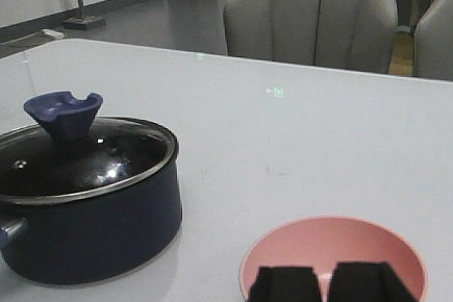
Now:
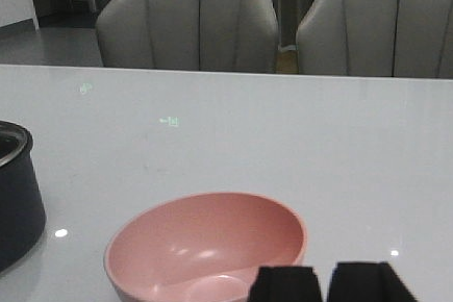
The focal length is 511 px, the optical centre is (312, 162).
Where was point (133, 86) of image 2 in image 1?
[257, 80]
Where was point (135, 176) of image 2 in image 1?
[258, 178]
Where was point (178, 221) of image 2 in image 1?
[300, 240]
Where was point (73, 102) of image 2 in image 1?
[203, 92]
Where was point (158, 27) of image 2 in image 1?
[280, 13]
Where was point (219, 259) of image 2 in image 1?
hidden
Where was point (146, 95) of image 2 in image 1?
[268, 90]
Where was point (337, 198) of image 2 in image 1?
[452, 226]
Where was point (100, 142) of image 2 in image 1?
[227, 137]
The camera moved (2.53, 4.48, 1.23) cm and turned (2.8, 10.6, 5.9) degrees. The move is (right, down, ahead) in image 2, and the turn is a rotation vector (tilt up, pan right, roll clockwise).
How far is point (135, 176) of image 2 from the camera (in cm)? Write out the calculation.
Match in image 1: (258, 178)
Lens distortion: small
Without the rotation = (258, 178) rotated by (-2.8, -10.6, -5.9) degrees = (163, 215)
Shift in y = 215 - 176 = 39 px
Pixels from centre = 215 - 162 = 53 px
Depth = (focal length · move down - pixels from centre · move ahead) / shift = (511 · 4.48 - 53 · 1.23) / 39 = (2289.28 - 65.19) / 39 = 2224.09 / 39 = 57.0 cm
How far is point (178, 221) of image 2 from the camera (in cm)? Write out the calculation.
Match in image 1: (300, 240)
Lens distortion: small
Without the rotation = (300, 240) rotated by (-2.8, -10.6, -5.9) degrees = (213, 273)
Shift in y = 273 - 221 = 52 px
Pixels from centre = 273 - 162 = 111 px
Depth = (focal length · move down - pixels from centre · move ahead) / shift = (511 · 4.48 - 111 · 1.23) / 52 = (2289.28 - 136.53) / 52 = 2152.75 / 52 = 41.4 cm
